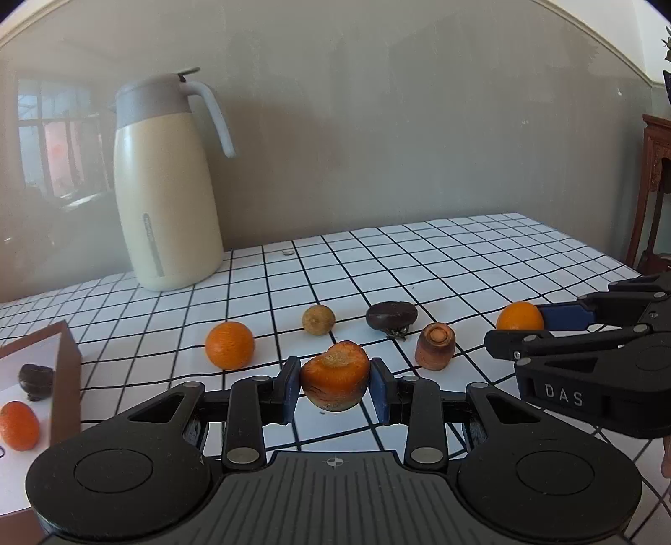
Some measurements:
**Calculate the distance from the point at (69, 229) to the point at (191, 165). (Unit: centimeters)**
About 30.5 centimeters.

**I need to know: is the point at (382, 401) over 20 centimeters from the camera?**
No.

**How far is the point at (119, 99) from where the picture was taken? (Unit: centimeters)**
About 26.4 centimeters.

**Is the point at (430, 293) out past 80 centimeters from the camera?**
No.

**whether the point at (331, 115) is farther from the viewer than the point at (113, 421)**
Yes.

